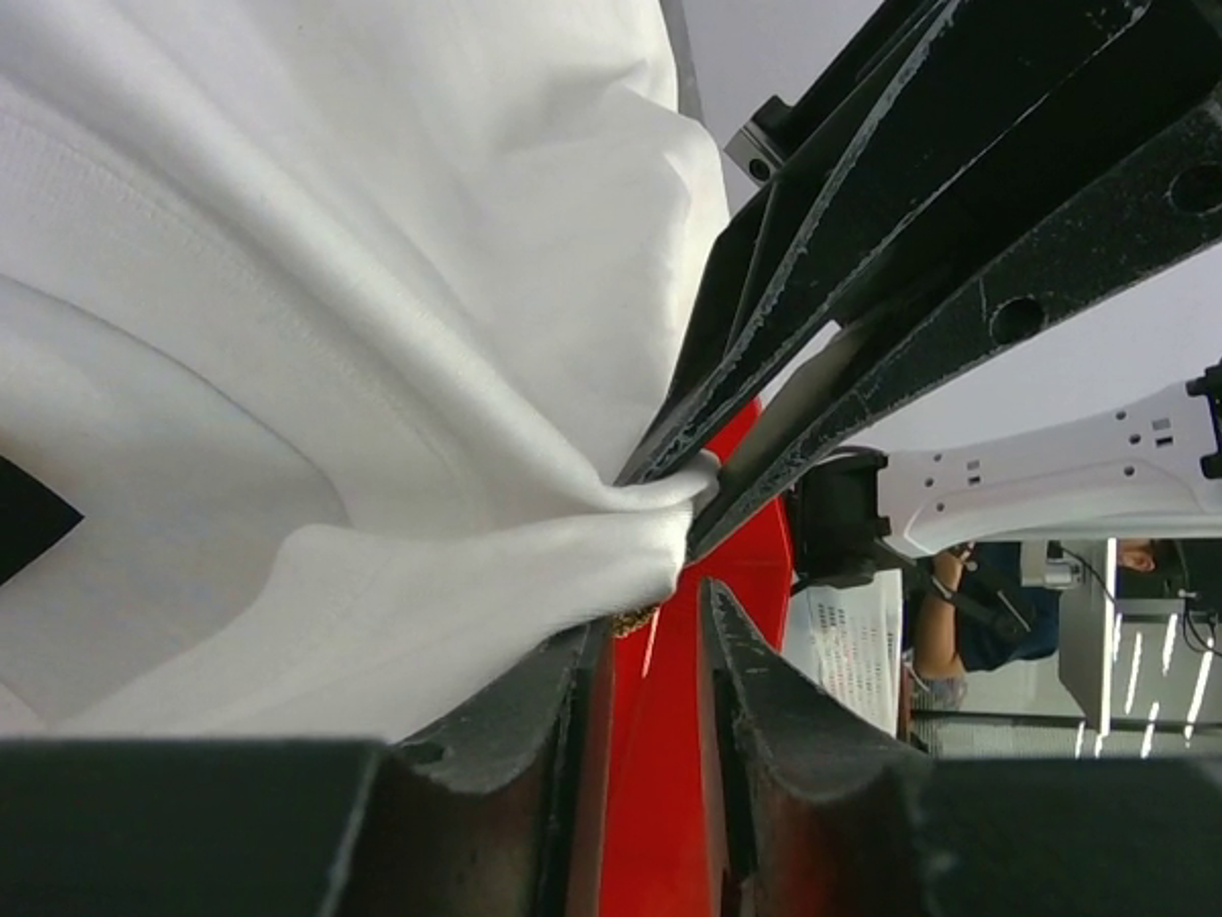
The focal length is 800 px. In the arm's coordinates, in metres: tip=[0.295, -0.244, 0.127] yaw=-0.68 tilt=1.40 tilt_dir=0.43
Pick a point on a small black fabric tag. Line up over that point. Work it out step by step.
Small black fabric tag: at (37, 518)
Where the gripper would land: (200, 606)
Offset right in the image ≈ -0.042 m
Offset up in the image ≈ 0.014 m
Image right, in the arm's axes = (cos(yaw), sin(yaw)) = (cos(-0.68), sin(-0.68)) = (0.778, -0.629)
Image up, in the arm's axes = (-sin(yaw), cos(yaw)) = (0.629, 0.778)
Move = offset right × image right + offset up × image up = -0.042 × (0.778, -0.629) + 0.014 × (0.629, 0.778) = (-0.024, 0.037) m
Goal = tip + move = (0.295, -0.244) + (-0.024, 0.037) = (0.271, -0.207) m
Length of the move = √((-0.024)² + 0.037²) = 0.044 m
Already lined up (within 0.02 m)? 0.044 ≥ 0.02, so no
